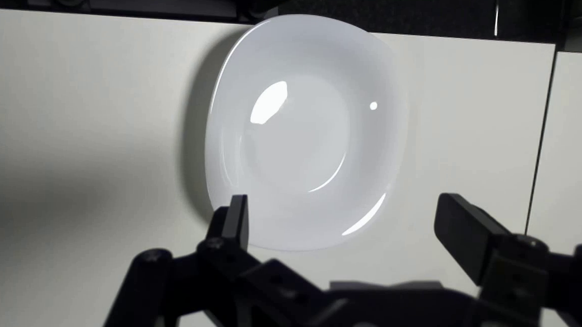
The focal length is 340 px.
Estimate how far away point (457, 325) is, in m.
0.08
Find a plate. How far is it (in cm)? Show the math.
Location: (299, 131)
Endpoints: (284, 250), (326, 18)
Apparent span = √((326 - 284)² + (250 - 18)²) = 236 px
Real span ≈ 21.9 cm
Distance = focal length · real span / apparent span = 340 · 21.9 / 236 = 31.6 cm
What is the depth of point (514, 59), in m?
0.46
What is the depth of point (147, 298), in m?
0.09
